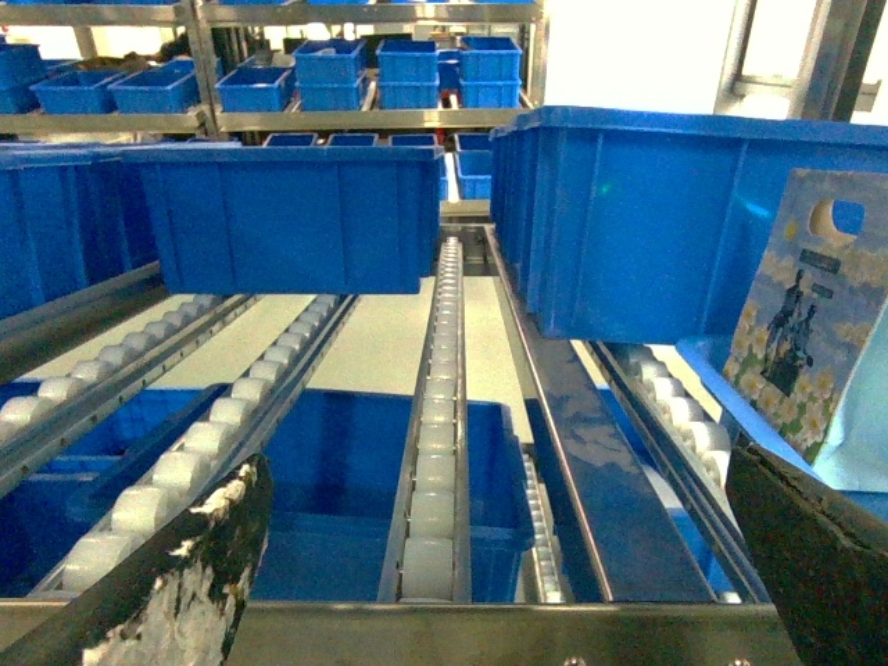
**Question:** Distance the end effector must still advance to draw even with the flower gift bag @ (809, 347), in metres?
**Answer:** 0.177 m.

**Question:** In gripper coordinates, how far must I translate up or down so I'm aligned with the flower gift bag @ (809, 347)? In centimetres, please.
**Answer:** Down: 8.1 cm.

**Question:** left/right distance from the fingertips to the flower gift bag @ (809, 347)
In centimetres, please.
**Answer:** Right: 17.9 cm.

